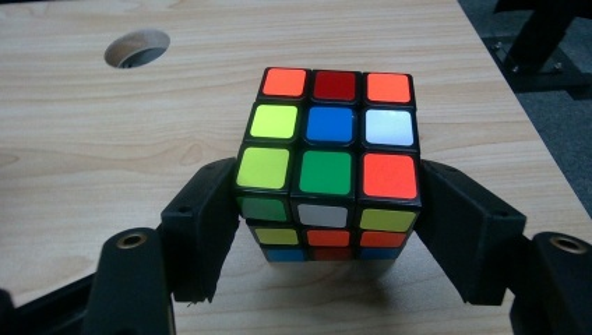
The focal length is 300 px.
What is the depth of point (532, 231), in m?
0.13
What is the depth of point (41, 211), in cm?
15.5
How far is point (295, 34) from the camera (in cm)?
22.6
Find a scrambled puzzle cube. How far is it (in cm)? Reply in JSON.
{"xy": [327, 179], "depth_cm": 8.2}
